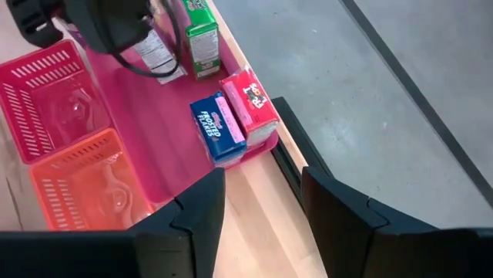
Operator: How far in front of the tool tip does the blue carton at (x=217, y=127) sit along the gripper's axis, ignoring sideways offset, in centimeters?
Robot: 15.3 centimeters
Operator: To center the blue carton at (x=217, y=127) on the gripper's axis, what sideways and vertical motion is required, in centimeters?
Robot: 4.0 centimeters left; 2.5 centimeters down
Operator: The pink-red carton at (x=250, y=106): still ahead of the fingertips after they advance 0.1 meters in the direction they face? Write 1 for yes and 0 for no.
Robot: 1
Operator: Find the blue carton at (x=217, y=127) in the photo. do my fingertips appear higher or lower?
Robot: lower
